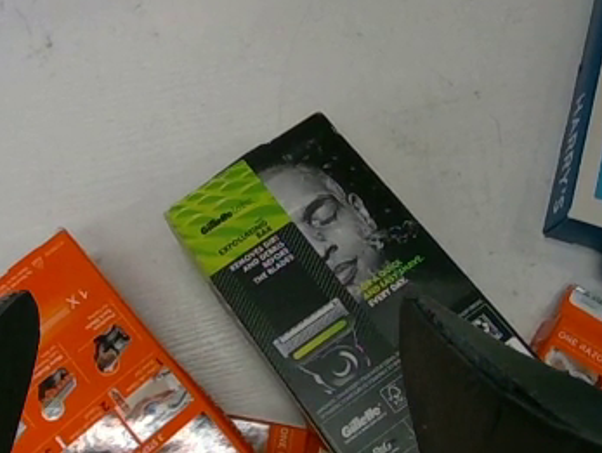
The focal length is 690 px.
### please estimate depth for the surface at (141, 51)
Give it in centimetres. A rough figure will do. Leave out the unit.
42

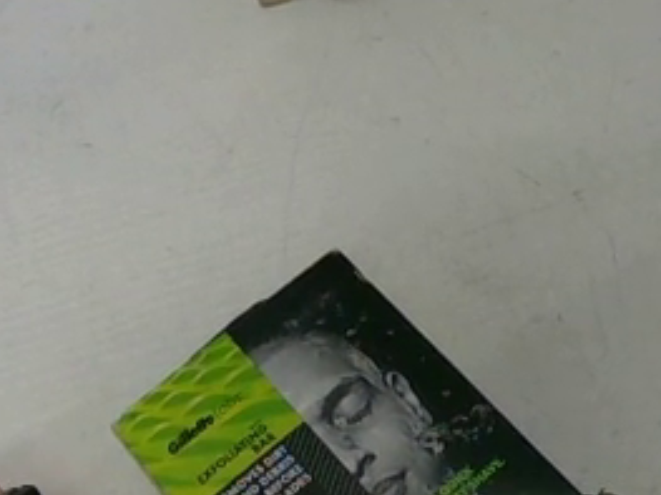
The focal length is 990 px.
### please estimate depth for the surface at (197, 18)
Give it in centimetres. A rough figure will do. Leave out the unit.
44

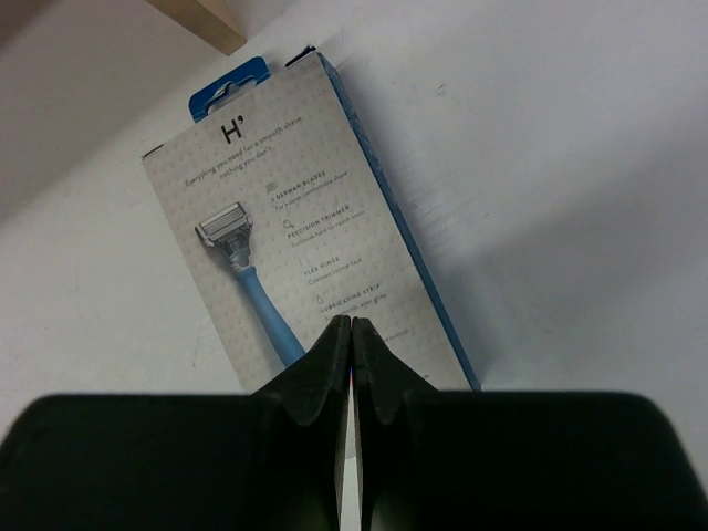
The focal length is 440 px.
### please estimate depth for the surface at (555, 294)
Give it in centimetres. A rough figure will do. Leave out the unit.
22

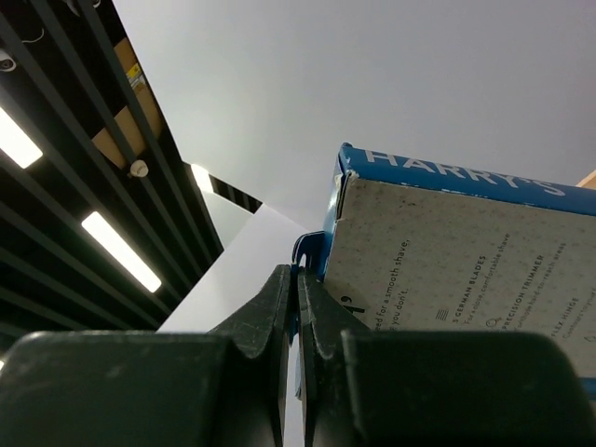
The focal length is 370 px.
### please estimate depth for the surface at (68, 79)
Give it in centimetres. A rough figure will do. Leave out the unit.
164

